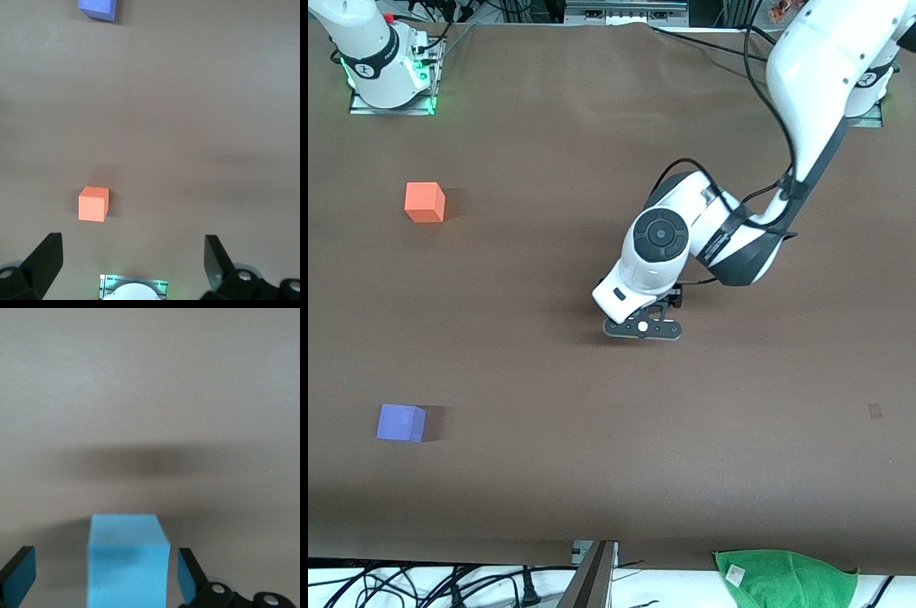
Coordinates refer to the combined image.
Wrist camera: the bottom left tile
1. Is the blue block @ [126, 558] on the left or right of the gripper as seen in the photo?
right
